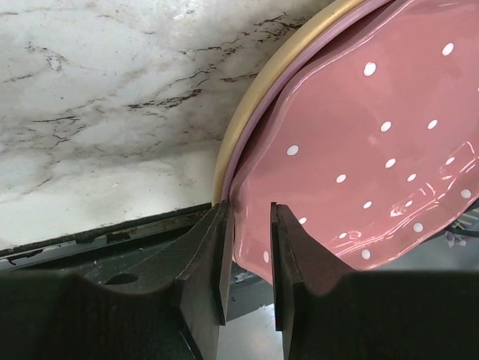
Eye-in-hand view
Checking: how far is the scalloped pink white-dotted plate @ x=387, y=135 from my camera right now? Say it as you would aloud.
seven inches
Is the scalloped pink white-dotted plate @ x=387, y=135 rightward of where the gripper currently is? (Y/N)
Y
